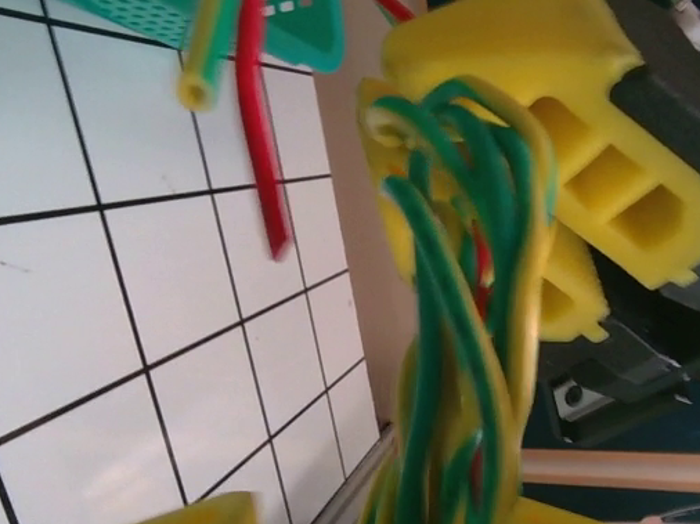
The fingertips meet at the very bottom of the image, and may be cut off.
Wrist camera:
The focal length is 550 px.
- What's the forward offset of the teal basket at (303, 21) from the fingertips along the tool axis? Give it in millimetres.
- 348 millimetres
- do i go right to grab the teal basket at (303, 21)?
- No
